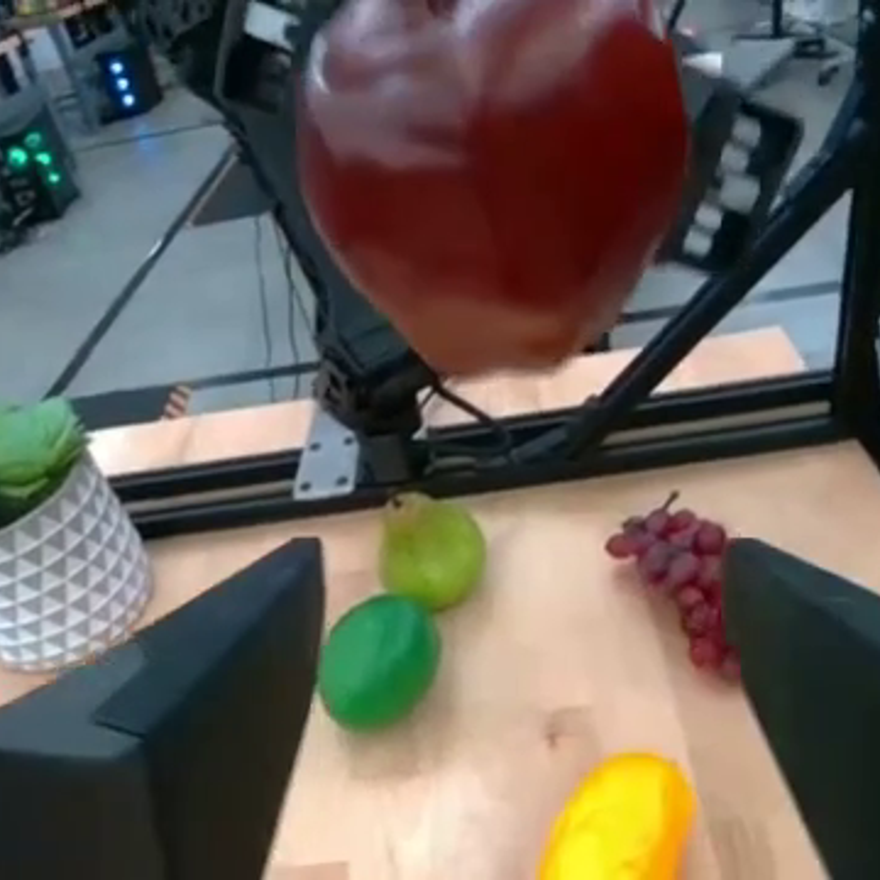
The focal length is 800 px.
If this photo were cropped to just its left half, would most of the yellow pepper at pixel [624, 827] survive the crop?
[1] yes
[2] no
[2]
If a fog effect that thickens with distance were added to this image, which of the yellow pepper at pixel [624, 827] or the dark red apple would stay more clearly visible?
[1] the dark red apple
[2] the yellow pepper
[1]
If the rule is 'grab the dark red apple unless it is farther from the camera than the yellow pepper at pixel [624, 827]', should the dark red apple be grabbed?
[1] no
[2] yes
[2]
